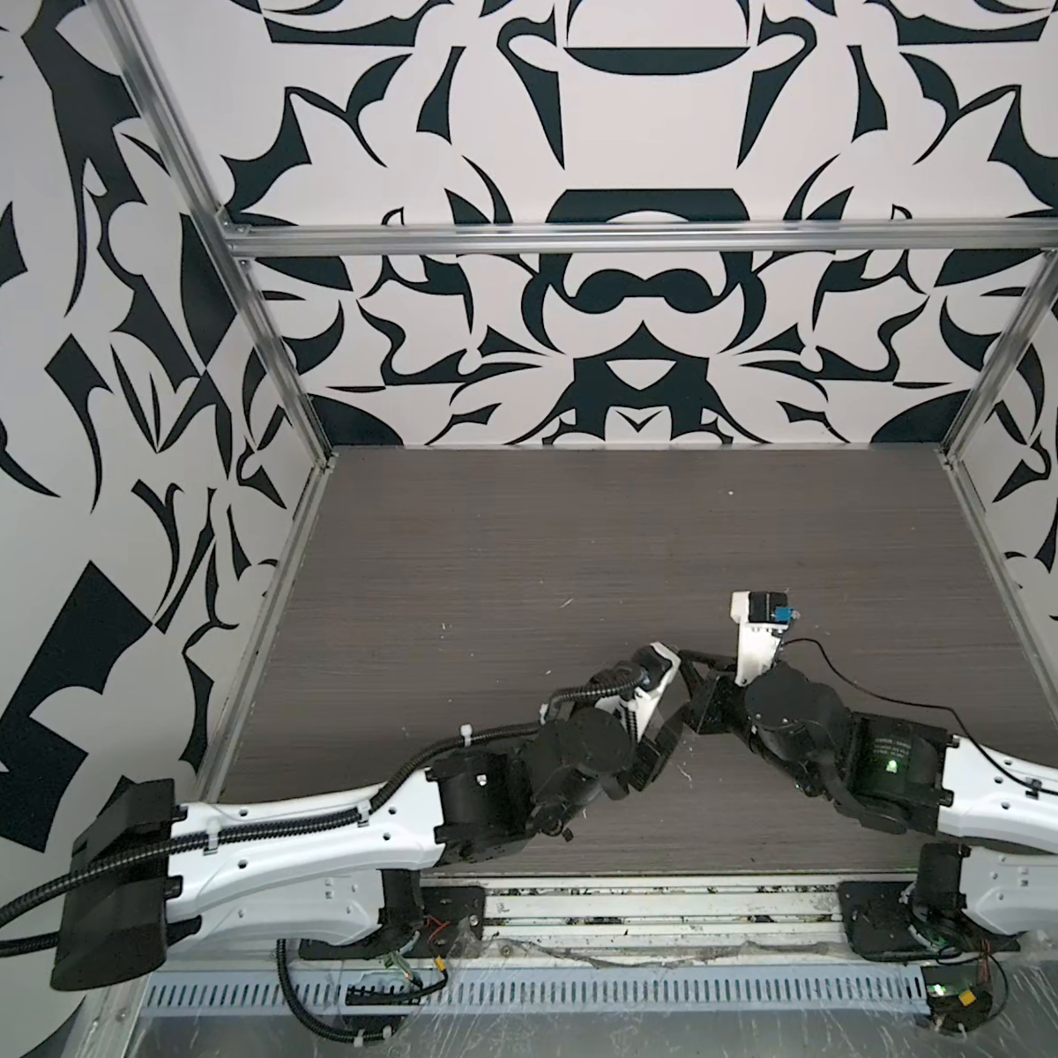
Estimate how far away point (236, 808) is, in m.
0.46
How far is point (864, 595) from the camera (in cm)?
103.9
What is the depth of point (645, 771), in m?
0.63
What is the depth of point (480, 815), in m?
0.52
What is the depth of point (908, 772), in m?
0.52
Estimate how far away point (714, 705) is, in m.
0.63
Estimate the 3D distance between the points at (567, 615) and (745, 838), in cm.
39.1
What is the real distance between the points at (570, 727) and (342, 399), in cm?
89.6
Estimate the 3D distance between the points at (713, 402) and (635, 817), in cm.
71.0
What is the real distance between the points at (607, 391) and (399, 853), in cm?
84.2
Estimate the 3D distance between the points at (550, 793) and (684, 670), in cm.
22.4
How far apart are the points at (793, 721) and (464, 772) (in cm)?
26.5
